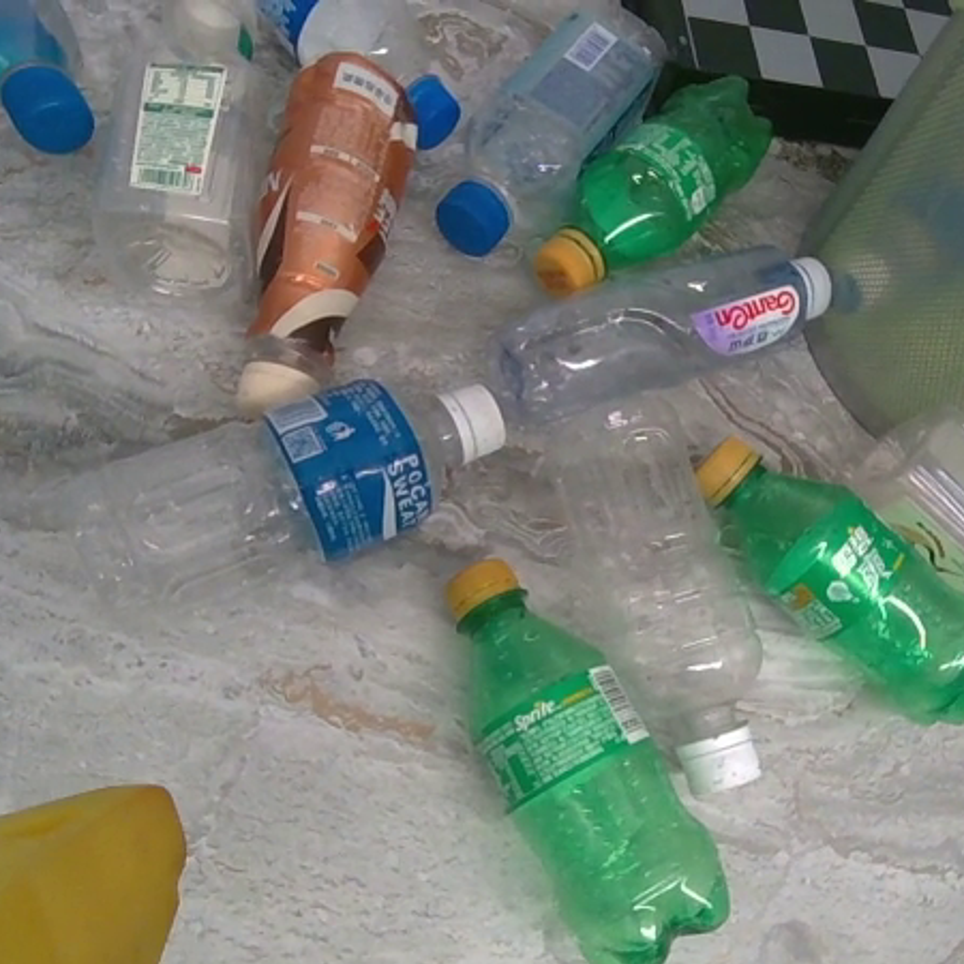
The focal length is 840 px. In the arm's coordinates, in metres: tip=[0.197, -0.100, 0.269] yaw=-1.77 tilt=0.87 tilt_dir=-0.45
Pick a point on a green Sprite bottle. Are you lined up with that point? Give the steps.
Green Sprite bottle: at (588, 782)
Where the gripper would land if lowered vertically: (413, 851)
Error right in the picture ≈ 0.054 m
Error up in the picture ≈ 0.022 m
Picture right, in the arm's axes = (cos(yaw), sin(yaw)) = (cos(-1.77), sin(-1.77)) = (-0.198, -0.980)
Picture up, in the arm's axes = (-sin(yaw), cos(yaw)) = (0.980, -0.198)
Move = error right × picture right + error up × picture up = 0.054 × (-0.198, -0.980) + 0.022 × (0.980, -0.198) = (0.011, -0.057) m
Target = tip + move = (0.197, -0.100) + (0.011, -0.057) = (0.208, -0.157) m
Length of the move = √(0.011² + (-0.057)²) = 0.058 m
Lined up (within 0.02 m)? 0.058 ≥ 0.02, so no
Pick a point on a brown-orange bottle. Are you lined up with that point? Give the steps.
Brown-orange bottle: at (330, 204)
Where the gripper would land if lowered vertically: (413, 851)
Error right in the picture ≈ -0.058 m
Error up in the picture ≈ 0.252 m
Picture right, in the arm's axes = (cos(yaw), sin(yaw)) = (cos(-1.77), sin(-1.77)) = (-0.198, -0.980)
Picture up, in the arm's axes = (-sin(yaw), cos(yaw)) = (0.980, -0.198)
Move = error right × picture right + error up × picture up = -0.058 × (-0.198, -0.980) + 0.252 × (0.980, -0.198) = (0.258, 0.007) m
Target = tip + move = (0.197, -0.100) + (0.258, 0.007) = (0.455, -0.093) m
Length of the move = √(0.258² + 0.007²) = 0.258 m
Lined up (within 0.02 m)? 0.258 ≥ 0.02, so no
